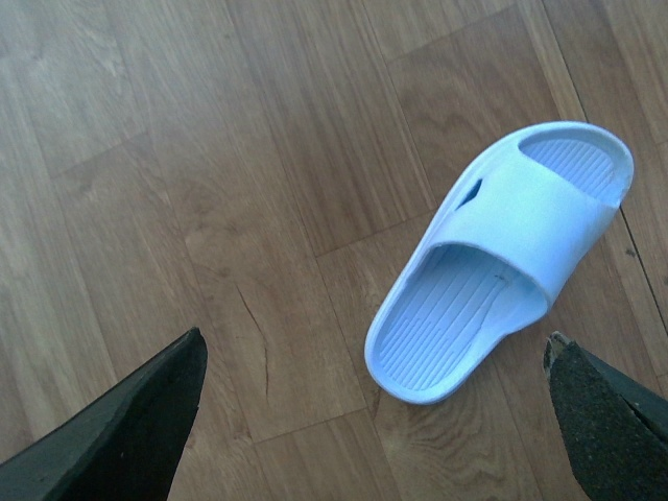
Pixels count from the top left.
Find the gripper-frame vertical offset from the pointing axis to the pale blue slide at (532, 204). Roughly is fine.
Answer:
Down 3cm
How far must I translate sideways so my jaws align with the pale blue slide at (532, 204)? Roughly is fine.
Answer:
Right 12cm
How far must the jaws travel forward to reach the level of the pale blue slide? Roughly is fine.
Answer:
Around 17cm
